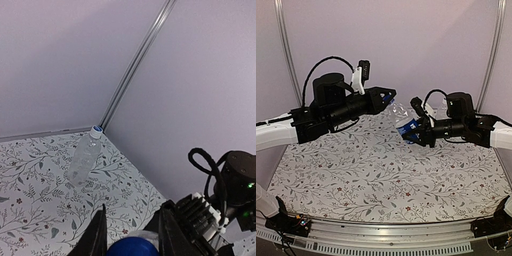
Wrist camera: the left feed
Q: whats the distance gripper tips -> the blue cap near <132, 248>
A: 1.8 cm.
